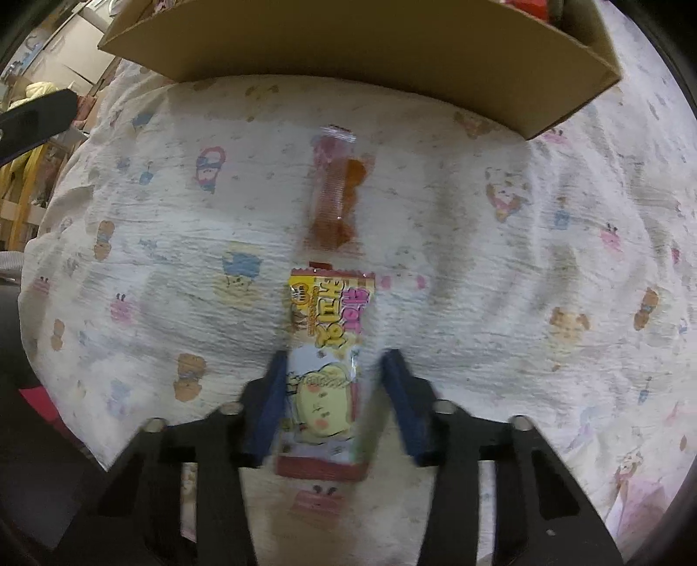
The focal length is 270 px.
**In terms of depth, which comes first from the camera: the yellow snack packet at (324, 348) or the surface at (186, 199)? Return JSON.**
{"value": "yellow snack packet at (324, 348)"}

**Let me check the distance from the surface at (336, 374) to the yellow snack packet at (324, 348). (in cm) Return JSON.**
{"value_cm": 1}

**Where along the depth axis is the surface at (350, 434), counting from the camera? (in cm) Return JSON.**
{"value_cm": 10}

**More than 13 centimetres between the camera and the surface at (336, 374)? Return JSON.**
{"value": false}

